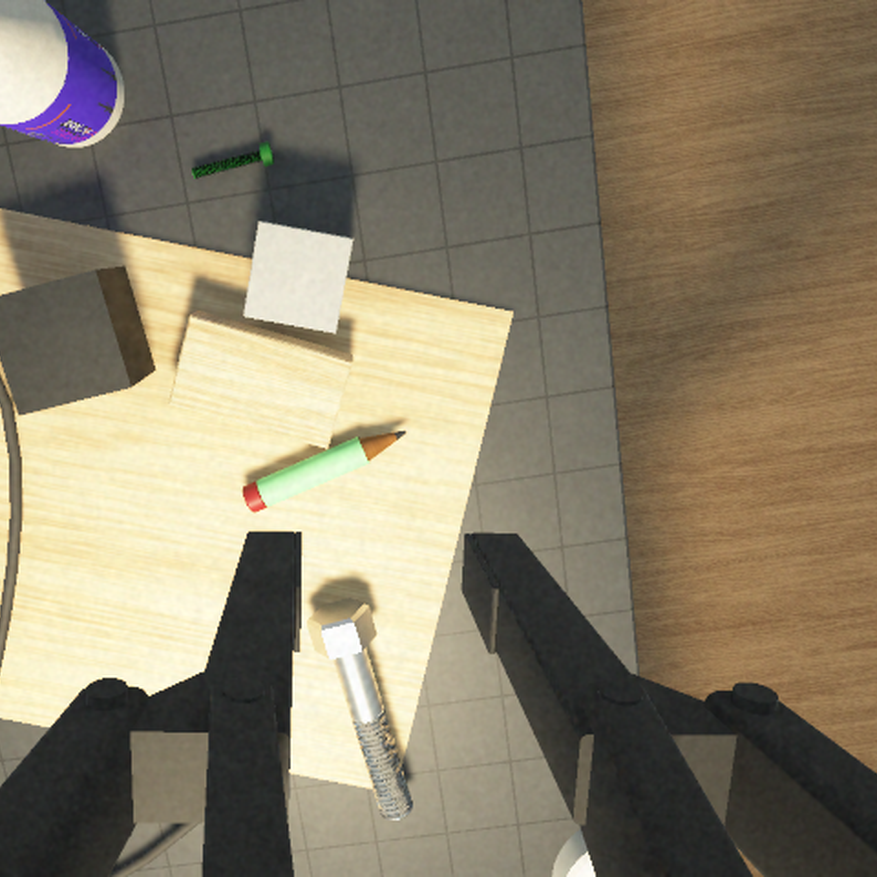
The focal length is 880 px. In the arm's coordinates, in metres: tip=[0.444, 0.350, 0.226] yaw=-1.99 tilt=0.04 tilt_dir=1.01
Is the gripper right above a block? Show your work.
Block: pixel (298, 276)
Where the gripper would land: (356, 349)
Gap right in the image ~ -0.028 m
Gap up in the image ~ 0.039 m
Image right, in the arm's axes = (cos(yaw), sin(yaw)) = (cos(-1.99), sin(-1.99)) = (-0.407, -0.913)
Image up, in the arm's axes = (-sin(yaw), cos(yaw)) = (0.913, -0.407)
Move = gap right * image right + gap up * image up = -0.028 * (-0.407, -0.913) + 0.039 * (0.913, -0.407) = (0.047, 0.010) m
Target = tip + move = (0.444, 0.350) + (0.047, 0.010) = (0.491, 0.360) m
Distance to move = sqrt(0.047**2 + 0.010**2) = 0.048 m
Lined up (within 0.02 m)? 0.048 >= 0.02, so no
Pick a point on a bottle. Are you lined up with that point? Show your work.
Bottle: pixel (13, 66)
Where the gripper would land: (356, 349)
Gap right in the image ~ -0.129 m
Gap up in the image ~ 0.115 m
Image right, in the arm's axes = (cos(yaw), sin(yaw)) = (cos(-1.99), sin(-1.99)) = (-0.407, -0.913)
Image up, in the arm's axes = (-sin(yaw), cos(yaw)) = (0.913, -0.407)
Move = gap right * image right + gap up * image up = -0.129 * (-0.407, -0.913) + 0.115 * (0.913, -0.407) = (0.157, 0.071) m
Target = tip + move = (0.444, 0.350) + (0.157, 0.071) = (0.601, 0.421) m
Distance to move = sqrt(0.157**2 + 0.071**2) = 0.172 m
Lined up (within 0.02 m)? 0.172 >= 0.02, so no
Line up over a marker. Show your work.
Marker: pixel (316, 470)
Where the gripper would land: (356, 349)
Gap right in the image ~ -0.019 m
Gap up in the image ~ -0.062 m
Image right, in the arm's axes = (cos(yaw), sin(yaw)) = (cos(-1.99), sin(-1.99)) = (-0.407, -0.913)
Image up, in the arm's axes = (-sin(yaw), cos(yaw)) = (0.913, -0.407)
Move = gap right * image right + gap up * image up = -0.019 * (-0.407, -0.913) + (-0.062) * (0.913, -0.407) = (-0.049, 0.043) m
Target = tip + move = (0.444, 0.350) + (-0.049, 0.043) = (0.395, 0.393) m
Distance to move = sqrt((-0.049)**2 + 0.043**2) = 0.065 m
Lined up before the move (within 0.02 m)? 0.065 >= 0.02, so no
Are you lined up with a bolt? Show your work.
Bolt: pixel (236, 161)
Where the gripper would land: (356, 349)
Gap right in the image ~ -0.062 m
Gap up in the image ~ 0.093 m
Image right, in the arm's axes = (cos(yaw), sin(yaw)) = (cos(-1.99), sin(-1.99)) = (-0.407, -0.913)
Image up, in the arm's axes = (-sin(yaw), cos(yaw)) = (0.913, -0.407)
Move = gap right * image right + gap up * image up = -0.062 * (-0.407, -0.913) + 0.093 * (0.913, -0.407) = (0.110, 0.019) m
Target = tip + move = (0.444, 0.350) + (0.110, 0.019) = (0.554, 0.369) m
Distance to move = sqrt(0.110**2 + 0.019**2) = 0.112 m
Lined up (within 0.02 m)? 0.112 >= 0.02, so no
